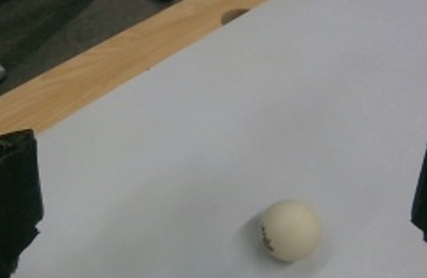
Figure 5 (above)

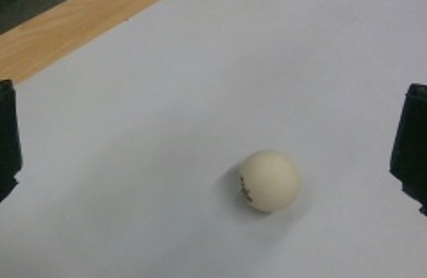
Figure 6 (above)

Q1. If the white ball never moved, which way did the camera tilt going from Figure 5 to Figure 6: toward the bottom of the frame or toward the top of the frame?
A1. toward the bottom of the frame

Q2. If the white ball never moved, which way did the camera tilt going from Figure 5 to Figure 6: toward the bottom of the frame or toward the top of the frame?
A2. toward the bottom of the frame

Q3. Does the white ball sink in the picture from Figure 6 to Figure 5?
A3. yes

